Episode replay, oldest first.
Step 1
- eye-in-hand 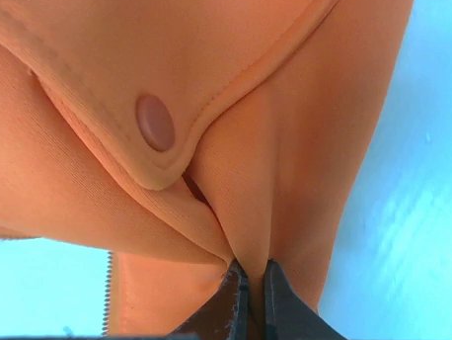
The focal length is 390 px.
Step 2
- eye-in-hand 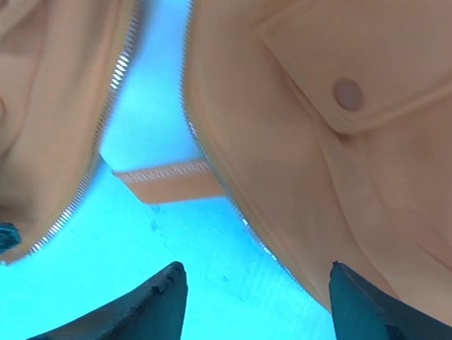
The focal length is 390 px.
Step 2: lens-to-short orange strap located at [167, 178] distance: 22.3 centimetres.
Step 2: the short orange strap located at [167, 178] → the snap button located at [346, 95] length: 10.9 centimetres.
